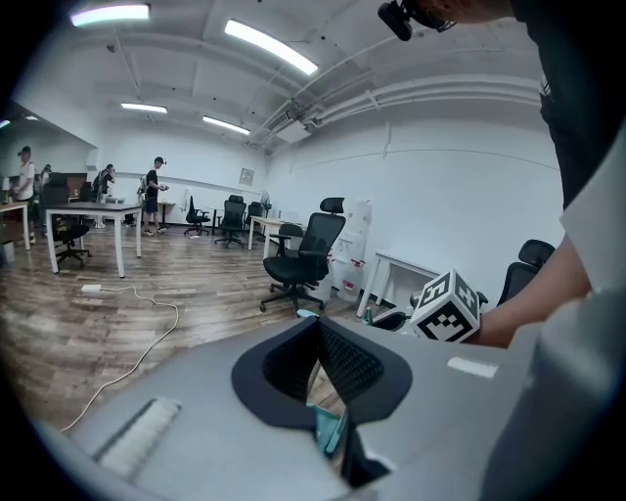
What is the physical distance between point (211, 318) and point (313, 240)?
120.1 cm

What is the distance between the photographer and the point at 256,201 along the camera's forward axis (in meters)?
4.944

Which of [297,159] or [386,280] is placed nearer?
[386,280]

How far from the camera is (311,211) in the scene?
295.7 cm

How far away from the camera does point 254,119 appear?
2975 mm

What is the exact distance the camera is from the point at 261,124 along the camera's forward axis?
311.9cm

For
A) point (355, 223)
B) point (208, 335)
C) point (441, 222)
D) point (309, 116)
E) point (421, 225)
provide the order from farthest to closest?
point (309, 116) > point (355, 223) > point (421, 225) > point (441, 222) > point (208, 335)

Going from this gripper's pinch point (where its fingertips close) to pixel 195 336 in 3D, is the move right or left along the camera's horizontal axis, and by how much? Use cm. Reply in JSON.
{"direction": "left", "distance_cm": 85.4}

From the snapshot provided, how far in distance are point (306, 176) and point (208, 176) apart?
317.3cm

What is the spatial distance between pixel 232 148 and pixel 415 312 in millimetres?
5645

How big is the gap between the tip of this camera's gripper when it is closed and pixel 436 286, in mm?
167

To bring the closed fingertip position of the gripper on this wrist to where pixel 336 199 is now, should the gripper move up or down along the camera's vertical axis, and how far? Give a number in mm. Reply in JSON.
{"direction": "up", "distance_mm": 575}

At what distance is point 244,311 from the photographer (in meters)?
1.211

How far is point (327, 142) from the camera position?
267.3 centimetres

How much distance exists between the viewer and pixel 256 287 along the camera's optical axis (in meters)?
1.686

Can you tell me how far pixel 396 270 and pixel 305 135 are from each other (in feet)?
10.866

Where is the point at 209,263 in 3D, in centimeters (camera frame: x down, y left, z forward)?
(23.1, 156.8, 193.3)

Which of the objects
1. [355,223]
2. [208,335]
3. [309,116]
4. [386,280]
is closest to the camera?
[208,335]

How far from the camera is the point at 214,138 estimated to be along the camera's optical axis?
336.7 centimetres

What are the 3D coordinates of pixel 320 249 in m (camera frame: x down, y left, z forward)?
(0.007, -0.057, 1.443)

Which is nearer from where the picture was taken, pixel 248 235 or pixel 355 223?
pixel 355 223

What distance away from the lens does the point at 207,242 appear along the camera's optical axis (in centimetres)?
289.9

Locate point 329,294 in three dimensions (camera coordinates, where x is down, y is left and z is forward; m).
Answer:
(0.544, -0.173, 1.702)

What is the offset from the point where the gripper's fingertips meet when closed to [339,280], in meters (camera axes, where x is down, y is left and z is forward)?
(0.392, -0.344, 1.895)

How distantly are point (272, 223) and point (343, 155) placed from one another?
1.762 metres

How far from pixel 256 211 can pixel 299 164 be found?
7.213 ft

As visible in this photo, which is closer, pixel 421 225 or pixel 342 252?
pixel 421 225
